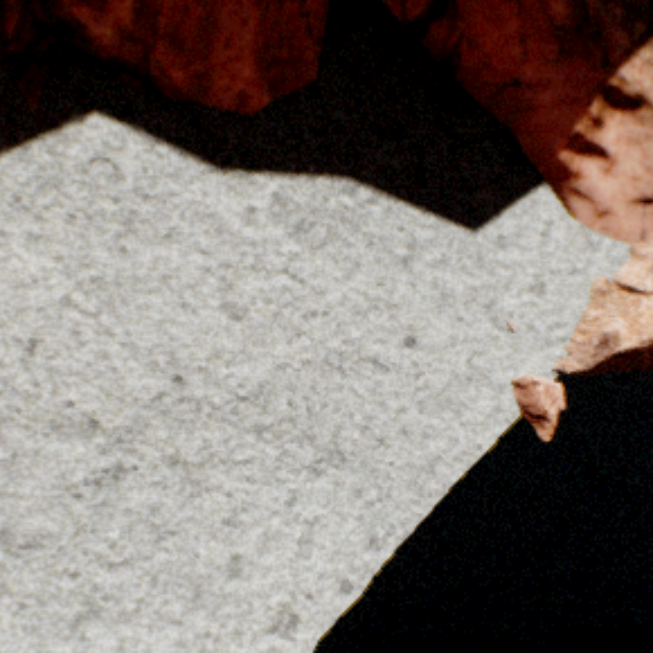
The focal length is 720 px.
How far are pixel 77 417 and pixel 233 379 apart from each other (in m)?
1.77

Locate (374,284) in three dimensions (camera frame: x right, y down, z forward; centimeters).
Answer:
(62, -45, 952)

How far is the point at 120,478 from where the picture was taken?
7365 millimetres

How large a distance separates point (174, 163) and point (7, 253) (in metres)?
2.26

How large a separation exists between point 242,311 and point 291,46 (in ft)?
12.4

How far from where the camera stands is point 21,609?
256 inches

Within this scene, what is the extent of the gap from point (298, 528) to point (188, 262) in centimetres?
335

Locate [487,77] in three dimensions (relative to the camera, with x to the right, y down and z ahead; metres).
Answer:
(2.40, -3.59, 11.55)

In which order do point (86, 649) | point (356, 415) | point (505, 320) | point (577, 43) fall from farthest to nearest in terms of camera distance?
point (577, 43), point (505, 320), point (356, 415), point (86, 649)

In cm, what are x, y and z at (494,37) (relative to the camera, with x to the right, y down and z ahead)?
(248, -415, 1155)

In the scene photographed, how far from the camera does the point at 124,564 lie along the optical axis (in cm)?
700

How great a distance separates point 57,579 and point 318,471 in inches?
120

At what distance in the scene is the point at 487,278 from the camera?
1027 cm

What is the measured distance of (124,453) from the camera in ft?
24.6

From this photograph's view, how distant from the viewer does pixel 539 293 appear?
34.5 feet

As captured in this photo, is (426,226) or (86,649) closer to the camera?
(86,649)

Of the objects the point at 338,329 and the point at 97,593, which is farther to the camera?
the point at 338,329

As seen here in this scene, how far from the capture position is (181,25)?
927cm

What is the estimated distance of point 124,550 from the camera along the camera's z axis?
23.1 ft

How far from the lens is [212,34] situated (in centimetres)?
950

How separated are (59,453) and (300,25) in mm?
6445

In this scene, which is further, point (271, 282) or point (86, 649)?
point (271, 282)

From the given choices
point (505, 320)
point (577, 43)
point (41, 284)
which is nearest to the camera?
point (41, 284)
